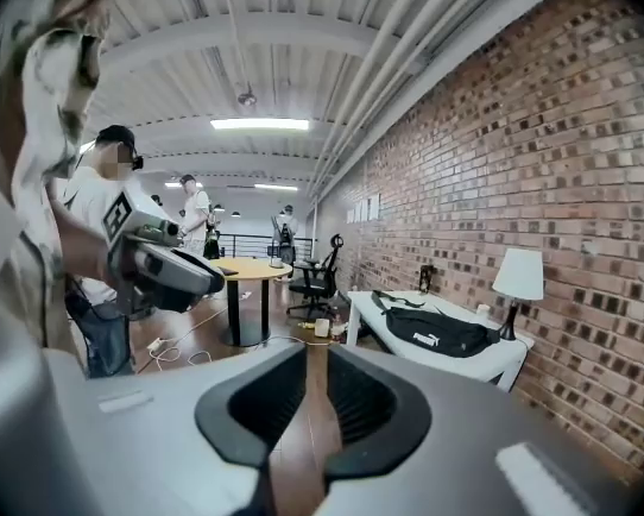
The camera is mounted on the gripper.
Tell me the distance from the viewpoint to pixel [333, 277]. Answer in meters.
2.286
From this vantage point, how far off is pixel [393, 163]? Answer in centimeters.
165.6
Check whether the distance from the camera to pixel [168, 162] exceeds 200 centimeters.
Yep.
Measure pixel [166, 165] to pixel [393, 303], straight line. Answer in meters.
5.856
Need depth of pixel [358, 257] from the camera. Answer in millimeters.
2541
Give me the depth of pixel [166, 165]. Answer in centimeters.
353.1
